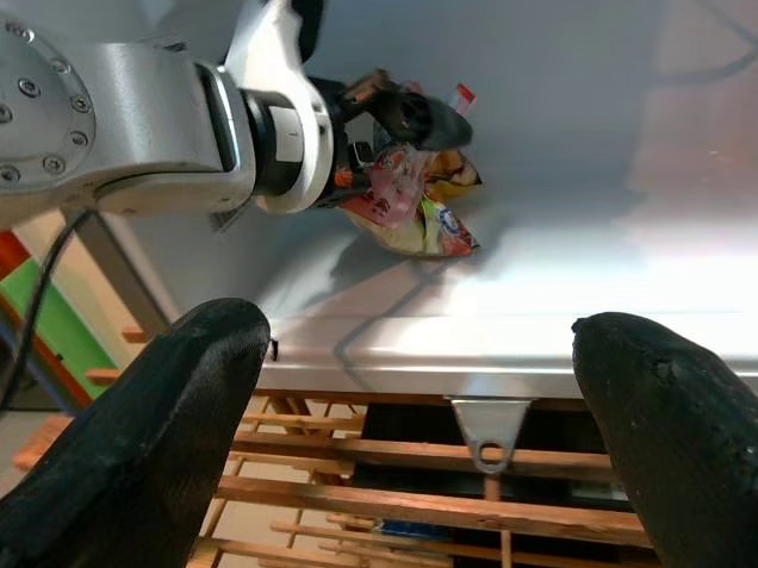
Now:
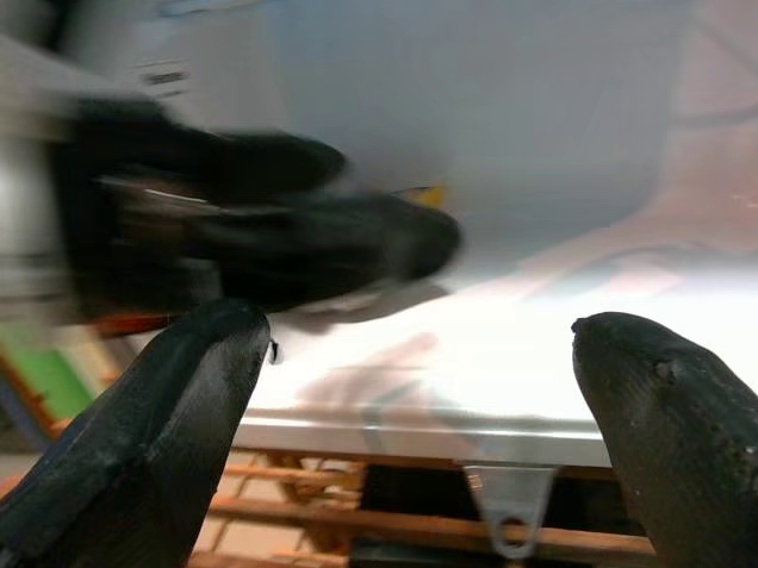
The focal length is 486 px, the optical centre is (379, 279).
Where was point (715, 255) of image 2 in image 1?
[687, 210]
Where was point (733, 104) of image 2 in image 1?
[711, 64]
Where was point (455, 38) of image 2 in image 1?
out of view
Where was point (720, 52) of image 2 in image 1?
[700, 13]
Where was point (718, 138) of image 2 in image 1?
[696, 97]
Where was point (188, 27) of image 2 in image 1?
out of view
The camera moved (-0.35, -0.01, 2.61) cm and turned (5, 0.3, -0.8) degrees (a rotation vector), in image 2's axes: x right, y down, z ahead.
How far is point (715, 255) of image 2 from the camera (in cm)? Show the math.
Same point in image 1: (687, 210)
Lens distortion: small
With the camera's turn undone = (687, 210) rotated by (-5, -0.3, 0.8) degrees = (682, 257)
Shift in x = 682 − 715 = -33 px
Pixels from centre = 682 − 379 = 303 px
Depth = (focal length × move right − pixels from centre × move ahead) / shift = (486 × (-0.35) − 303 × 2.61) / (-33) = (-170.1 − 790.83) / (-33) = -960.93 / (-33) = 29.1 cm
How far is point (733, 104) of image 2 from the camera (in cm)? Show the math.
Same point in image 1: (711, 64)
Lens distortion: small
With the camera's turn undone = (711, 64) rotated by (-5, -0.3, 0.8) degrees = (699, 118)
Shift in x = 699 − 733 = -34 px
Pixels from centre = 699 − 379 = 320 px
Depth = (focal length × move right − pixels from centre × move ahead) / shift = (486 × (-0.35) − 320 × 2.61) / (-34) = (-170.1 − 835.2) / (-34) = -1005.3 / (-34) = 29.6 cm
